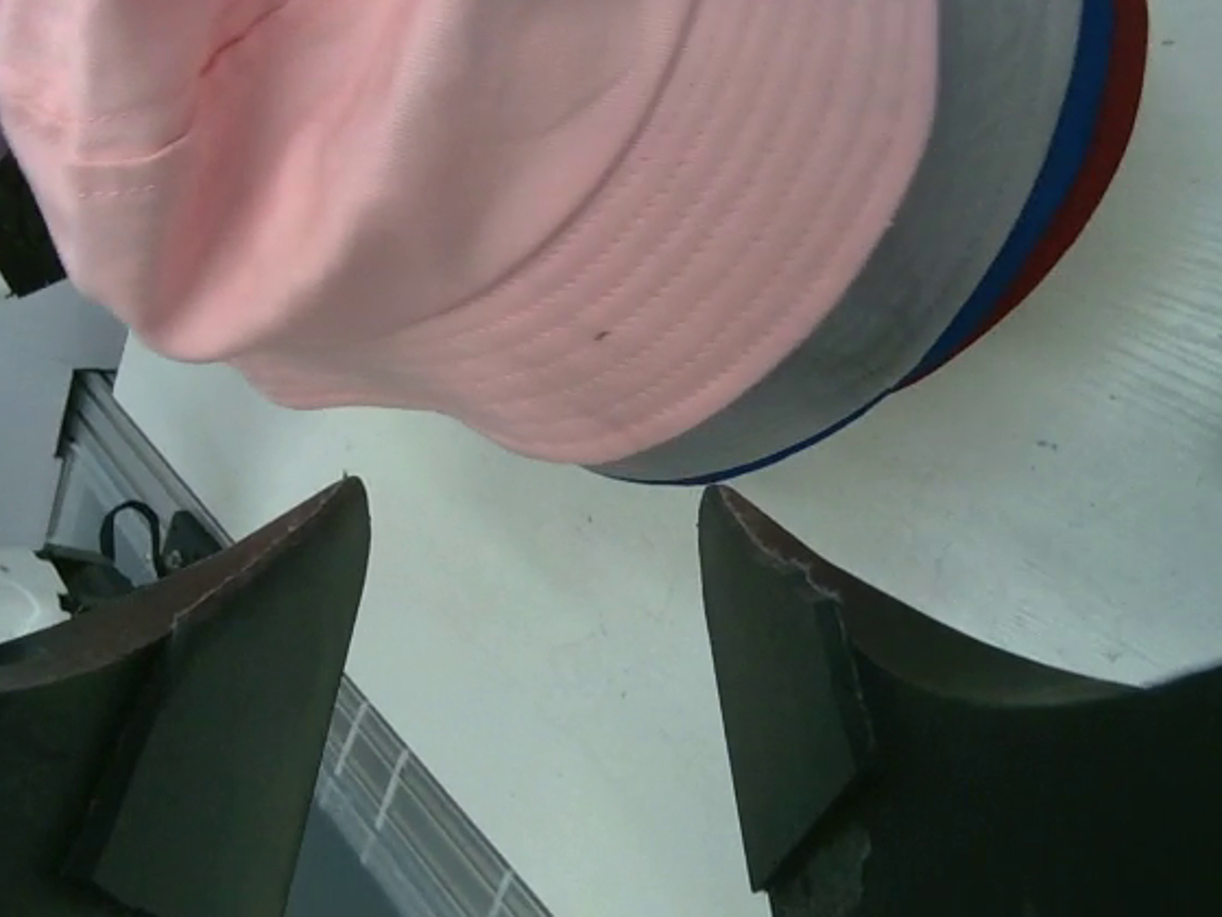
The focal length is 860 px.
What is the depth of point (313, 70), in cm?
15.1
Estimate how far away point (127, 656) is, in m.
0.073
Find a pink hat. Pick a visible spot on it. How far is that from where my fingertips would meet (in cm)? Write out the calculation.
Where the fingertips would meet: pixel (531, 501), depth ~ 14.9 cm
Pink hat: pixel (520, 153), depth ~ 15.7 cm
Forward = object depth - fingertip depth = 15.7 - 14.9 = 0.8 cm
Right of the fingertips ~ -0.2 cm
Down from the fingertips ~ -6.3 cm
Total distance = sqrt(forward**2 + right**2 + down**2) = sqrt(0.8**2 + (-0.2)**2 + (-6.3)**2) = 6.4 cm
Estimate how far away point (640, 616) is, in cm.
43.2
